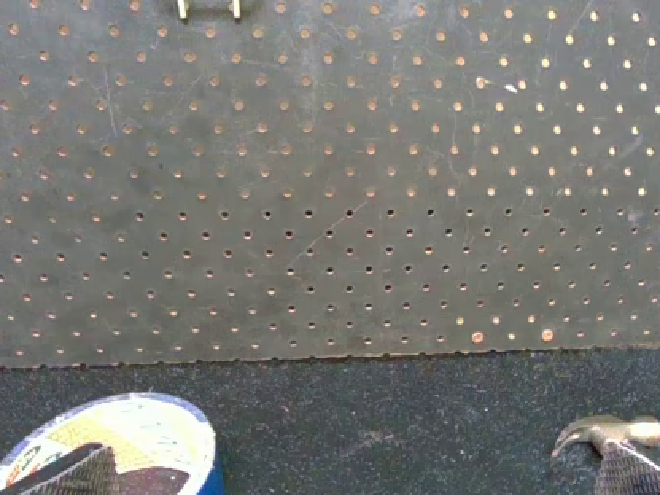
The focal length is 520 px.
Would the tape roll near (151, 427) be on the right or left hand side of a person facing the camera head-on?
[A] left
[B] right
B
Pushing it toward the image centre, which direction does the tape roll near (151, 427) go: left or right?
[A] right
[B] left
A
